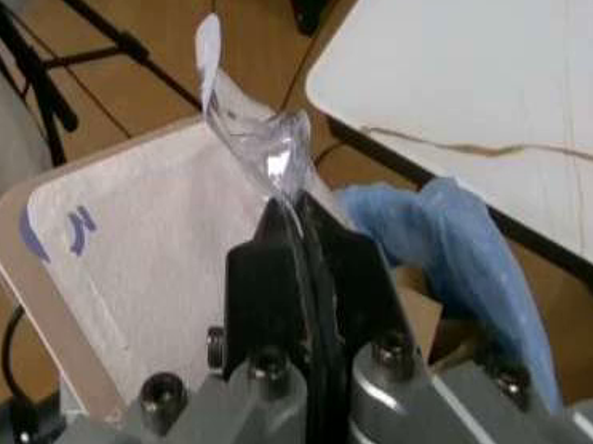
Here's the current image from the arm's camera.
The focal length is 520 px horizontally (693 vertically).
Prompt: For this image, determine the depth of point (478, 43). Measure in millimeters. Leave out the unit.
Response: 481

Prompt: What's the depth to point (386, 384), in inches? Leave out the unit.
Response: 3.6

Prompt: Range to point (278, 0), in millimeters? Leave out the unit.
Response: 1768

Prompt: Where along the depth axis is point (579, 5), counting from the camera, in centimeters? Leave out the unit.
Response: 46.6

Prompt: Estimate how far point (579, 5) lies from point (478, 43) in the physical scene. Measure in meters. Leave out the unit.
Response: 0.081

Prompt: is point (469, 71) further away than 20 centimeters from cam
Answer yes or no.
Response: yes

